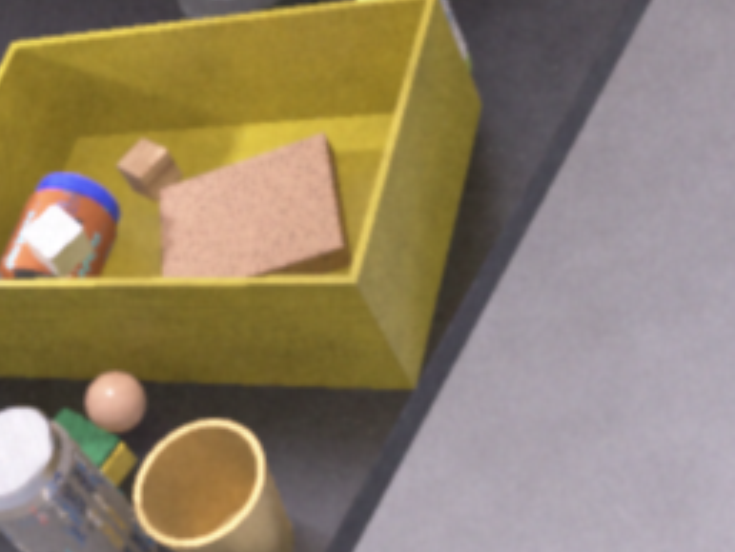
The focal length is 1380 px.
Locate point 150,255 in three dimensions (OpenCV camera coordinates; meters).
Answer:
(-0.174, -0.016, 1.097)

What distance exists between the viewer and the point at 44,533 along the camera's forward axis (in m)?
0.826

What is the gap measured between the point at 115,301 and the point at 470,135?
0.303m

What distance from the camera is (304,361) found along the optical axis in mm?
944

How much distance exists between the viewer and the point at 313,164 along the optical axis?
106.5 centimetres

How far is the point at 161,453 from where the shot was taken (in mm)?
868

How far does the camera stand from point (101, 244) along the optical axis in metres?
1.066

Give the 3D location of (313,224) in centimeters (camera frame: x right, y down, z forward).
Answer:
(-4.0, -3.8, 102.5)

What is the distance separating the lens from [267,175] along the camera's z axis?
107.4 cm

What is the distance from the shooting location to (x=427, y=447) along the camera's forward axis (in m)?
1.657

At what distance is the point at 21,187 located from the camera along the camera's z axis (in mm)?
1143
